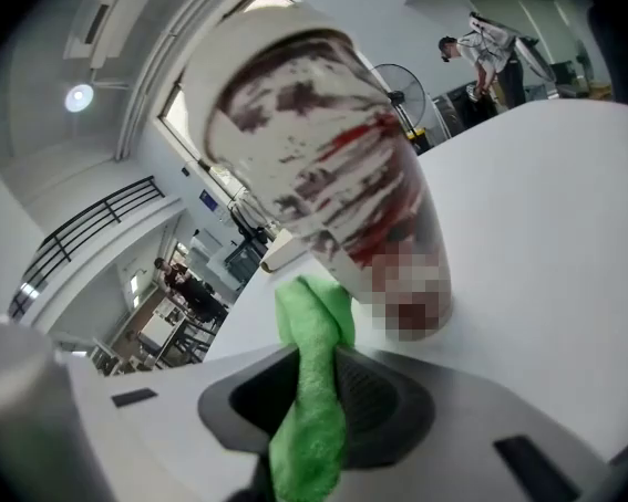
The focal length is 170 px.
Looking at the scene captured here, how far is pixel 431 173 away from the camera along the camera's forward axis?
280 millimetres

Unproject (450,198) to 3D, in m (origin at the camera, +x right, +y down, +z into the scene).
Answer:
(0.191, -0.077, 0.191)

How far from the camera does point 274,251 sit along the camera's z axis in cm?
40.6

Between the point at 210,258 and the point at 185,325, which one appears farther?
the point at 210,258

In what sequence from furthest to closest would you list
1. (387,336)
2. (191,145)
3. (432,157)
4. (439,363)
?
(191,145), (432,157), (387,336), (439,363)

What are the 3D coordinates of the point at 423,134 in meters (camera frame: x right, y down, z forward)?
(1.441, -1.579, 1.732)

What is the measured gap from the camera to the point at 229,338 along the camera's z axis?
321 mm

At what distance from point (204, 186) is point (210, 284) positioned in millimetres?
2689

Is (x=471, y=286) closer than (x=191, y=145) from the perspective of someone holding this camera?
Yes

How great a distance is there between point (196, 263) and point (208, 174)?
2.304 meters

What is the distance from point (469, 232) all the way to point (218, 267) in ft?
14.573

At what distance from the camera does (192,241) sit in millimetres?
3633

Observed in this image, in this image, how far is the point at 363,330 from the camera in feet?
0.478

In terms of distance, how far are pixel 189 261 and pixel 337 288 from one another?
5061 mm

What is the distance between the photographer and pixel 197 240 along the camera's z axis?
139.86 inches

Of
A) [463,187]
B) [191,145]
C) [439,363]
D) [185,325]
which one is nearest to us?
[439,363]

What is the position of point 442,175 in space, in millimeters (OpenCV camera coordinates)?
(233, -142, 246)

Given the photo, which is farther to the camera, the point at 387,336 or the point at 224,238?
the point at 224,238

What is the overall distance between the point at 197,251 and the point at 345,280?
15.507 feet

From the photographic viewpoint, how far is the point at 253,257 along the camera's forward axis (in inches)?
130.73

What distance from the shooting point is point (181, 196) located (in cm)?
329.7

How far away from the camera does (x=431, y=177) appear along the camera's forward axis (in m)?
0.267

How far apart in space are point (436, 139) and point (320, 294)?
9.775 ft
